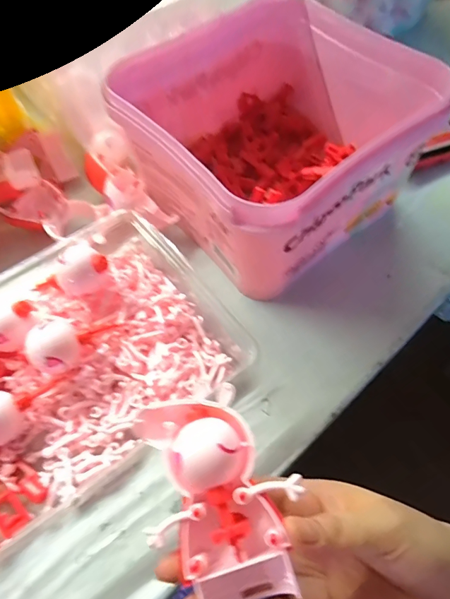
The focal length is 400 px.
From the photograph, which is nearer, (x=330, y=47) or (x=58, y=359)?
(x=58, y=359)

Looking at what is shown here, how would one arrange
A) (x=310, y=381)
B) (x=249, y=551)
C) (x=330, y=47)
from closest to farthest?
(x=249, y=551) < (x=310, y=381) < (x=330, y=47)

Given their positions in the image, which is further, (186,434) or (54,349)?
(54,349)

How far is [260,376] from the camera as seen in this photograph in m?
0.287

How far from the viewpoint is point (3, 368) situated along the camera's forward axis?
0.922 feet

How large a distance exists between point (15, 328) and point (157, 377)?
102 millimetres

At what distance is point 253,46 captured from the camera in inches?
14.68

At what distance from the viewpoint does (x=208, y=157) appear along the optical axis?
370 mm

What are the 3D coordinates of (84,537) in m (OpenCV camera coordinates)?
(-0.086, 0.146, 0.238)

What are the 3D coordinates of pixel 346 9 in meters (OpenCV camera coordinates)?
(0.135, -0.320, 0.457)

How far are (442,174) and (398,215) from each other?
0.204 ft

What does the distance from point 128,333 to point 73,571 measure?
5.89 inches

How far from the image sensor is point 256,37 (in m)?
0.369

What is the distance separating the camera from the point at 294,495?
179 millimetres

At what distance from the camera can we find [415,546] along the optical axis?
0.614 feet

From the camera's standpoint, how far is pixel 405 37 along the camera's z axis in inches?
20.10

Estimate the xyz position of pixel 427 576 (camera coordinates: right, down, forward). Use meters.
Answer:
(0.098, 0.135, 0.186)

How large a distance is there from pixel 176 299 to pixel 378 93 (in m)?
0.234

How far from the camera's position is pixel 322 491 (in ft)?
0.715

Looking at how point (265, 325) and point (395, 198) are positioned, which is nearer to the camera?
point (265, 325)

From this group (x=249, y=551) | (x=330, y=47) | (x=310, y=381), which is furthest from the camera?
(x=330, y=47)

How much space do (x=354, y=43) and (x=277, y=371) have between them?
0.268m

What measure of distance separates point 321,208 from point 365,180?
0.049m
